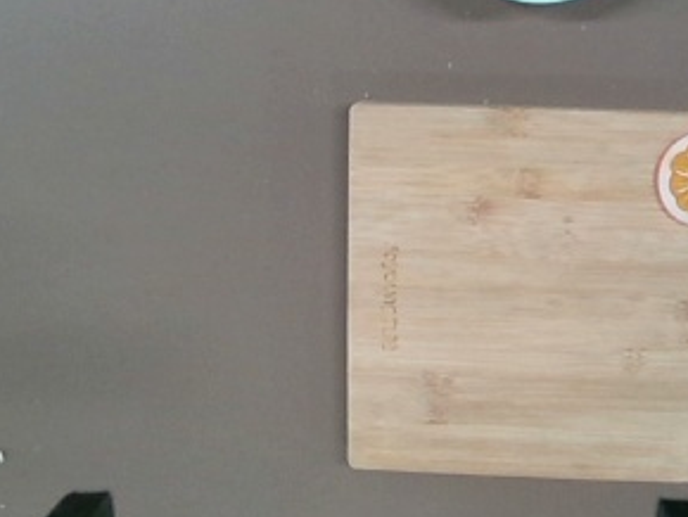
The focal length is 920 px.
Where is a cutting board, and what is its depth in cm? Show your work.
Position in the image: (539, 323)
Edges: (612, 477), (624, 112)
Apparent span = √((624 − 612)² + (477 − 112)²) = 365 px
Actual span ≈ 23.5 cm
Distance from the camera = focal length × actual span ÷ apparent span = 920 × 23.5 ÷ 365 = 59.2 cm
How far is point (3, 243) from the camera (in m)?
0.589
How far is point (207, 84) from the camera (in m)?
0.565
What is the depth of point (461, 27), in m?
0.553
